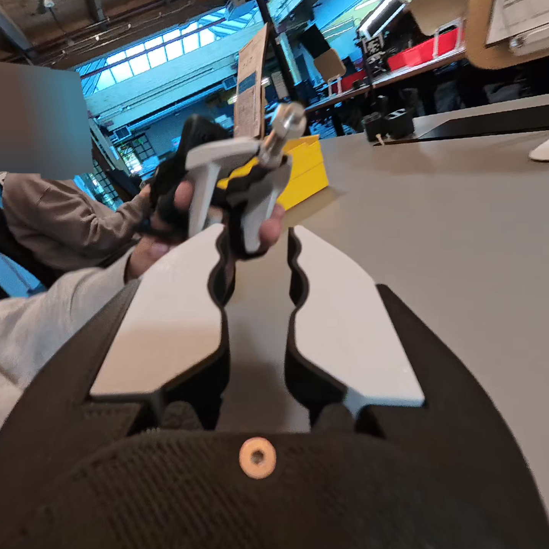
Q: closest to cam between the bolt seen at column 284, row 127 and the grey table seen at column 448, row 256?
A: The bolt.
Q: Would the point at column 175, row 277 be farther from the viewpoint than the point at column 101, row 200? Yes or no?
A: No.
Q: Which is further off, the point at column 530, row 256 or the point at column 105, row 189?
A: The point at column 105, row 189.
Q: which is nearer, the point at column 330, row 55 or the point at column 533, row 57
A: The point at column 533, row 57.
